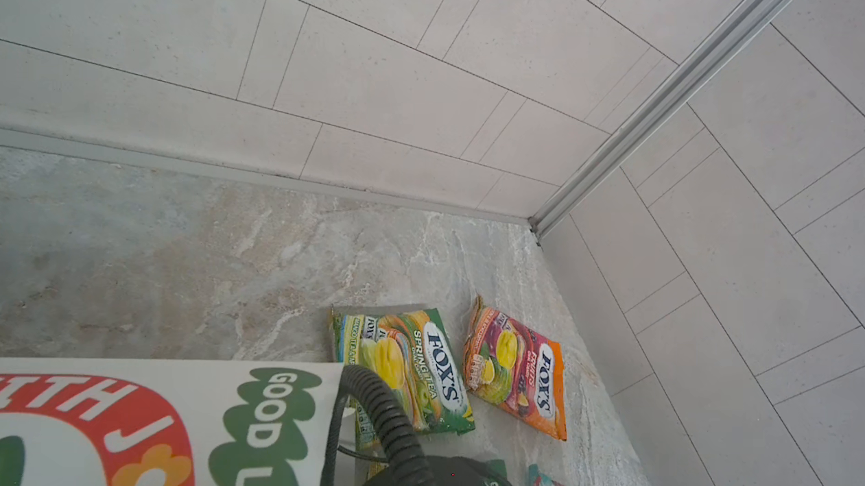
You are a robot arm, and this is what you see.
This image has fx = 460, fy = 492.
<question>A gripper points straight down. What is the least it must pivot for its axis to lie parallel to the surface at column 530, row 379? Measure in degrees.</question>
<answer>~72°.</answer>
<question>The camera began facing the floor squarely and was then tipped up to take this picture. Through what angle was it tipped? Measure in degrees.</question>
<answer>~51°.</answer>
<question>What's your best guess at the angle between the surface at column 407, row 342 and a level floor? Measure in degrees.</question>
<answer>~12°.</answer>
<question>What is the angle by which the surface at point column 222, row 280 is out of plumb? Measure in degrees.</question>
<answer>~90°.</answer>
